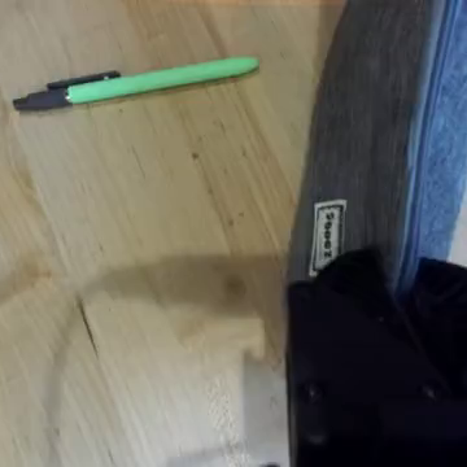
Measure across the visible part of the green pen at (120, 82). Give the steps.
Real size: about 14.8 cm
Edge pixels: (13, 102), (255, 58)
Size in pixels = sqrt((255 - 13)^2 + (102 - 58)^2) = 246 px
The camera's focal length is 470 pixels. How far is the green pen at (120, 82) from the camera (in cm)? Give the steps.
Distance = focal length * real size / size in pixels = 470 * 14.8 / 246 = 28.3 cm
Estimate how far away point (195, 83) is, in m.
0.290
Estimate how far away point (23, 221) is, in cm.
27.8
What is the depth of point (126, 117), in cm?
28.7
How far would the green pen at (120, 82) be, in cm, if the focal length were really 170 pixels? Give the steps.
Distance = focal length * real size / size in pixels = 170 * 14.8 / 246 = 10.2 cm
